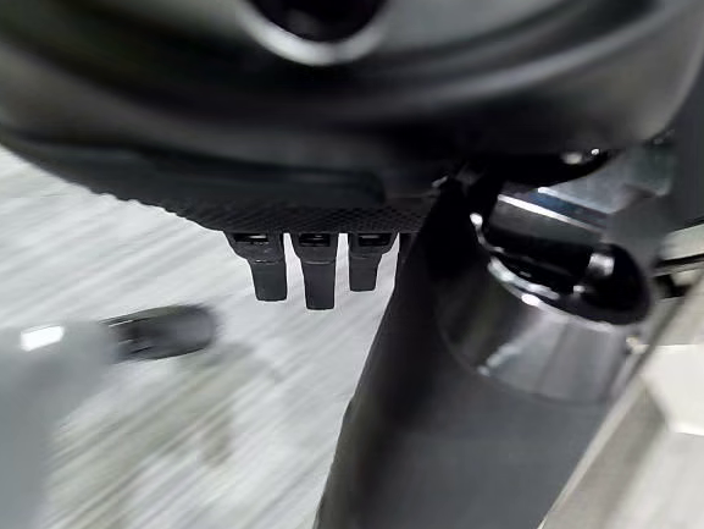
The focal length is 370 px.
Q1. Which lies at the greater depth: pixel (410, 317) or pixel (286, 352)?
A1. The farther one is pixel (286, 352).

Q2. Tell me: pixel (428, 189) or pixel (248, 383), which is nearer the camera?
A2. Pixel (428, 189) sits closer.

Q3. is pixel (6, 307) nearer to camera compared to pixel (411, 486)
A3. no

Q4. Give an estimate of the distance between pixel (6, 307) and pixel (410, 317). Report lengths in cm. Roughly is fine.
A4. Looks like 65 centimetres.

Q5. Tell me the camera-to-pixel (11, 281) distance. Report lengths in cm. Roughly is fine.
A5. Estimated at 53 centimetres.

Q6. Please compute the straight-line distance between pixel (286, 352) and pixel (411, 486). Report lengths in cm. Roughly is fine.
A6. That's roughly 55 centimetres.

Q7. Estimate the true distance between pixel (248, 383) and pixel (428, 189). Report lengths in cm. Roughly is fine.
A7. My estimate is 58 centimetres.

